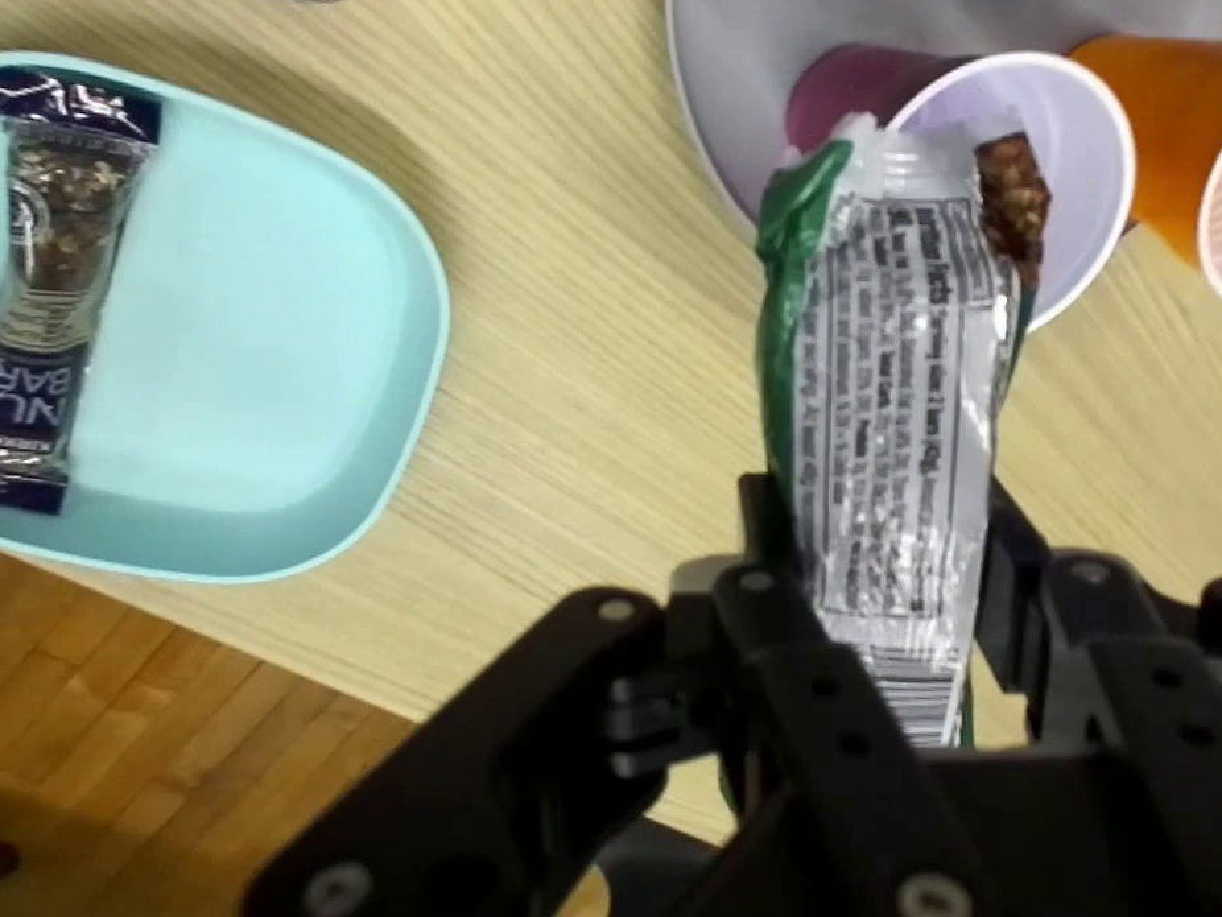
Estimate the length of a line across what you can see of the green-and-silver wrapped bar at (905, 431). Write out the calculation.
True size: about 3.2 cm
Edges: (764, 431), (994, 431)
Size in pixels = 994 - 764 = 230 px
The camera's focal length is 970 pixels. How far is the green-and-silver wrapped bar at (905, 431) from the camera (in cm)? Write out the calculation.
Distance from the camera = focal length * true size / size in pixels = 970 * 3.2 / 230 = 13.5 cm
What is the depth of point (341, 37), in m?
0.33
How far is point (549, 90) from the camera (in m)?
0.36
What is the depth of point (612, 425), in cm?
43.5
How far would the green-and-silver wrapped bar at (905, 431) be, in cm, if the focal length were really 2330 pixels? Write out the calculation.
Distance from the camera = focal length * true size / size in pixels = 2330 * 3.2 / 230 = 32.4 cm
